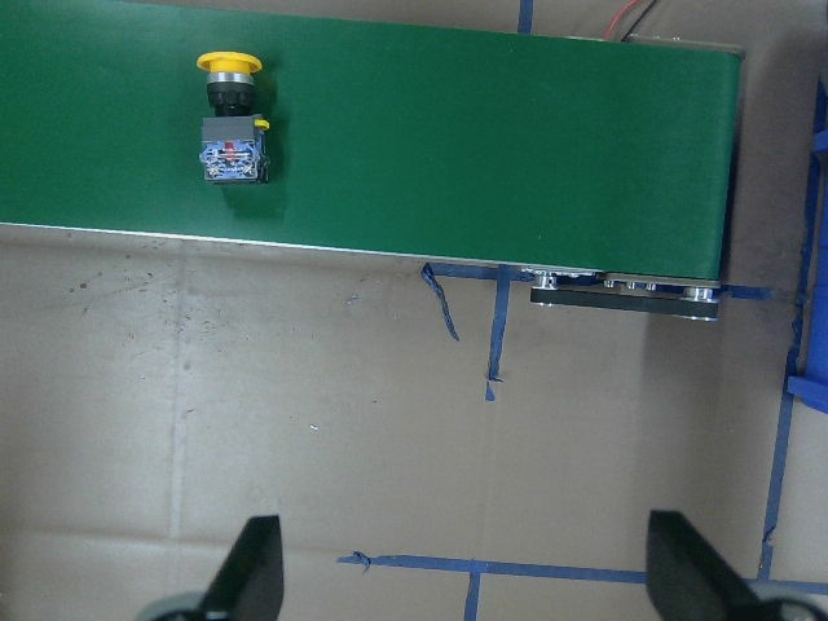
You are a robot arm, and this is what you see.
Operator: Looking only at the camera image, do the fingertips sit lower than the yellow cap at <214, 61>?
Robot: yes
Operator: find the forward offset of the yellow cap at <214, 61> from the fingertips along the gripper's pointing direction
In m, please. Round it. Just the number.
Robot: 0.24
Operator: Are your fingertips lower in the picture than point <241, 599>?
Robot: no
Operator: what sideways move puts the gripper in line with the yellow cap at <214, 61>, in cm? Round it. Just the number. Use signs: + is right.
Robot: -14
